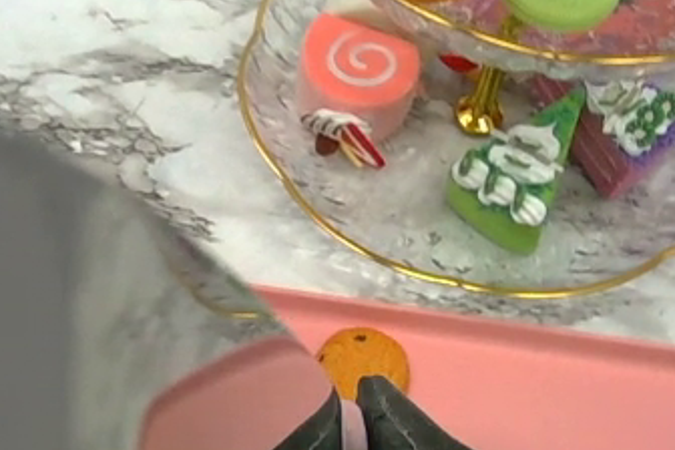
Query: Suppose you stand behind the camera facing the same way. Which shoulder, left or right, is the green wedge cake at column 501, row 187 farther from?
(1) left
(2) right
Result: (1)
Query: Which way should a virtual pan shift the view, right or left, so that the green wedge cake drifts toward the edge?
(1) right
(2) left
Result: (2)
